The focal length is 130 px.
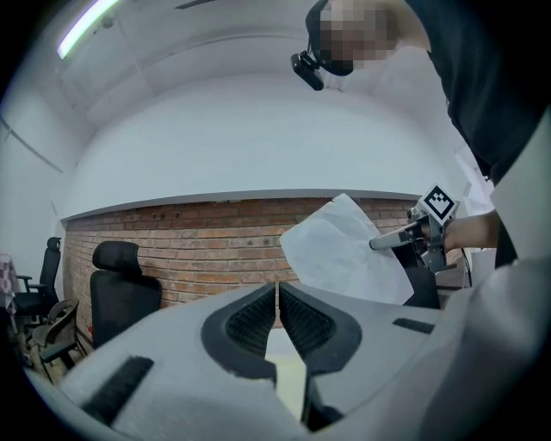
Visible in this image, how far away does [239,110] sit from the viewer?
2.554ft

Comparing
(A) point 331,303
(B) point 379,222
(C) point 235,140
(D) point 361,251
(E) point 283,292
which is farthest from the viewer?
(B) point 379,222

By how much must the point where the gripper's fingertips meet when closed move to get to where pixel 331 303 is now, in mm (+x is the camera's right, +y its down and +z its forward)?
(26, -2, -41)

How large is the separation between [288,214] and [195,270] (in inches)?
23.54

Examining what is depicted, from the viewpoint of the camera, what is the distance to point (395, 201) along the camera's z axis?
0.808 meters

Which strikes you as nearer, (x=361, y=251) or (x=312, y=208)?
(x=361, y=251)

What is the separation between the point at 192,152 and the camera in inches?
25.44

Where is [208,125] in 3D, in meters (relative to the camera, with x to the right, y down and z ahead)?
(-0.463, -0.656, 0.721)

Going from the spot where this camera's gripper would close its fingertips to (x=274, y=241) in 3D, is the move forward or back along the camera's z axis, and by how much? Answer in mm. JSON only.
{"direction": "forward", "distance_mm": 565}

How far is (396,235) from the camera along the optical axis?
0.190m

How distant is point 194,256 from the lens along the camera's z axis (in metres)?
0.626

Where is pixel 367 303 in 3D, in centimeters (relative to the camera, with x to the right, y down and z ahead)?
(5.7, 5.2, 6.2)

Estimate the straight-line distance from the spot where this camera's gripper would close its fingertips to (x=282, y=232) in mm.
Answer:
583

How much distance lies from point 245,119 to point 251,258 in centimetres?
89.9

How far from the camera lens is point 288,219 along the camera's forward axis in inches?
28.11

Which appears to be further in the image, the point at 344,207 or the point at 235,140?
the point at 235,140

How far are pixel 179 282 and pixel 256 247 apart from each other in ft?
1.587

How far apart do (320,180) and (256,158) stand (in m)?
0.355

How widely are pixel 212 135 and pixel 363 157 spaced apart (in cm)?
98.7

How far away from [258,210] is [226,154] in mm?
361

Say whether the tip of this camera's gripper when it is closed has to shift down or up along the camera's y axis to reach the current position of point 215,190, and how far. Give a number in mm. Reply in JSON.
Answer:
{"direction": "up", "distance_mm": 195}

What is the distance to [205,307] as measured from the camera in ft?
0.206

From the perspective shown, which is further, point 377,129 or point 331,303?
point 377,129

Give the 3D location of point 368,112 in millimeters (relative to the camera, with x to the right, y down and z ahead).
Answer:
(922, -1079, 907)

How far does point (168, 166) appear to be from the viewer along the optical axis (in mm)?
615

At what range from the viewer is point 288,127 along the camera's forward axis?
0.735m

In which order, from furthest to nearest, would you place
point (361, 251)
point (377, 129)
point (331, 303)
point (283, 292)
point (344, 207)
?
1. point (377, 129)
2. point (344, 207)
3. point (361, 251)
4. point (283, 292)
5. point (331, 303)
